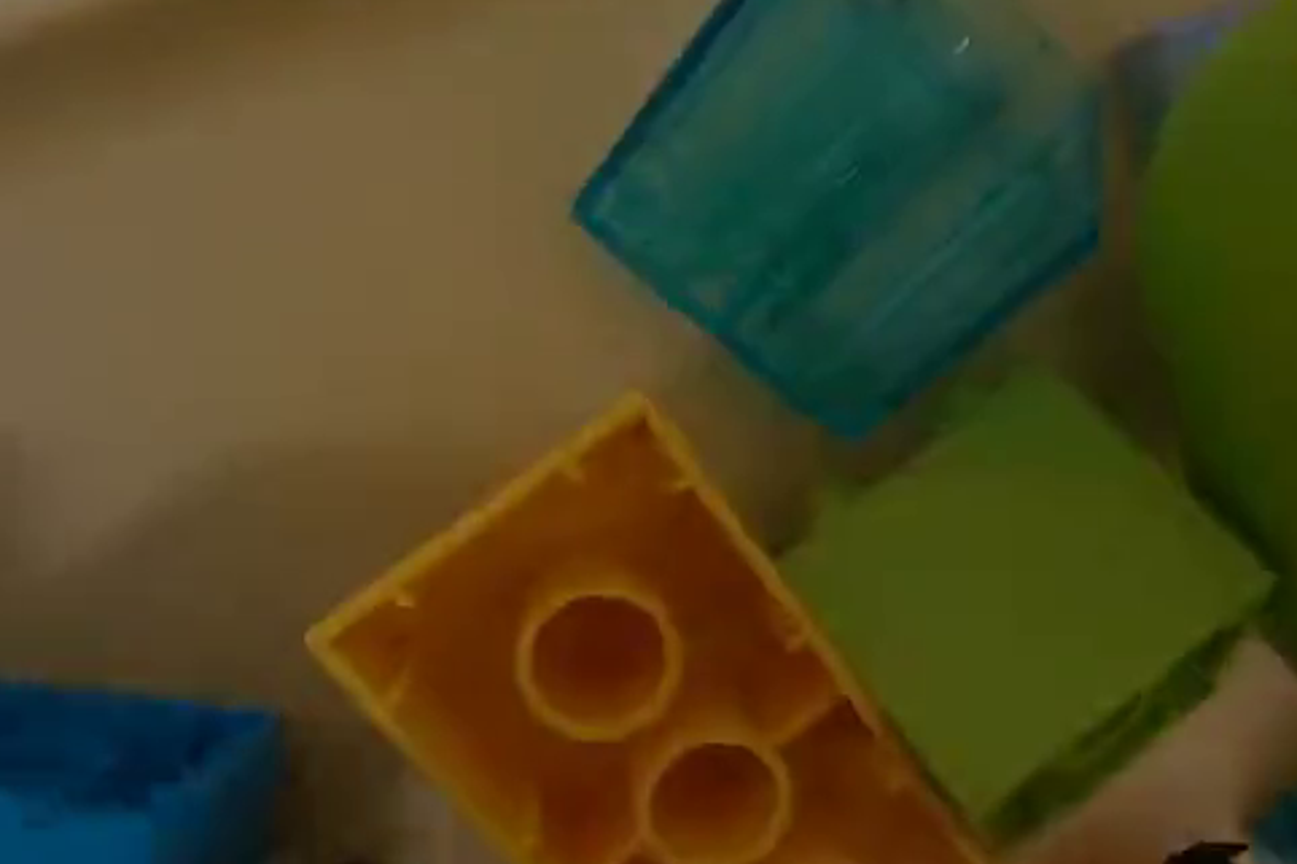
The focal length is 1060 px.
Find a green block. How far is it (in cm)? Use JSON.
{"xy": [1037, 596], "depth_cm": 9.2}
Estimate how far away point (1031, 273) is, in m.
0.094
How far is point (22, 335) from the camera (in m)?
0.092
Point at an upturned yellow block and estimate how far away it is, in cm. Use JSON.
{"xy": [660, 808], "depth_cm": 9.2}
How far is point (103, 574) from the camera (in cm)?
9.8
